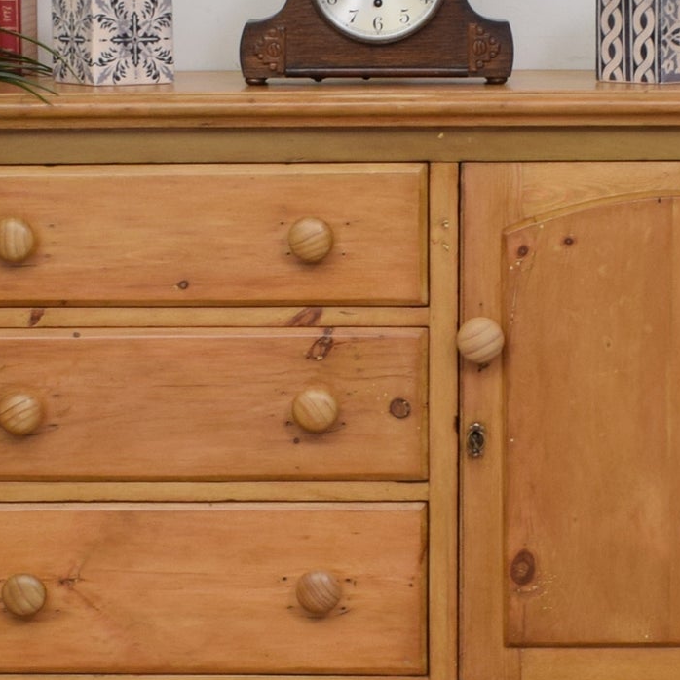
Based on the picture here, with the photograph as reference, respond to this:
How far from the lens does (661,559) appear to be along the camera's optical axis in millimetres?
2023

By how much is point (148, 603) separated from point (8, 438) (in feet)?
0.81

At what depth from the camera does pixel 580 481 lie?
2020mm

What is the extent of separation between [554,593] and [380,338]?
356mm

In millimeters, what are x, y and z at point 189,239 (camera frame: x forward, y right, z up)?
(2012, -168, 113)

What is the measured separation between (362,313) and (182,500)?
299 millimetres

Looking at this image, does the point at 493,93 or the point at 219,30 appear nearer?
the point at 493,93

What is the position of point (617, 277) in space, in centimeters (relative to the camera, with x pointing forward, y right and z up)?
(199, 31, 7)

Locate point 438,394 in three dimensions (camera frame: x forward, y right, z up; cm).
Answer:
(202, 11, -6)

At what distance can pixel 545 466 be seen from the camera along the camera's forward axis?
6.63 ft

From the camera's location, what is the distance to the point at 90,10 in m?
2.14

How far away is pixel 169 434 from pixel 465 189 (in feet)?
1.42

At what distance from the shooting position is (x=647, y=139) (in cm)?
199

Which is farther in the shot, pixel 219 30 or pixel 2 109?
pixel 219 30

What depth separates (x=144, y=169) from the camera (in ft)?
6.62

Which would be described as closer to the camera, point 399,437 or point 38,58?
point 399,437

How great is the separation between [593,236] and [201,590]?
603mm

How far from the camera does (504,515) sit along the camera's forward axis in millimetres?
2032

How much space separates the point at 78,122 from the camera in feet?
6.57

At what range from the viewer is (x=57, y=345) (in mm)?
2030

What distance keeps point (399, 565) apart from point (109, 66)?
0.68 meters
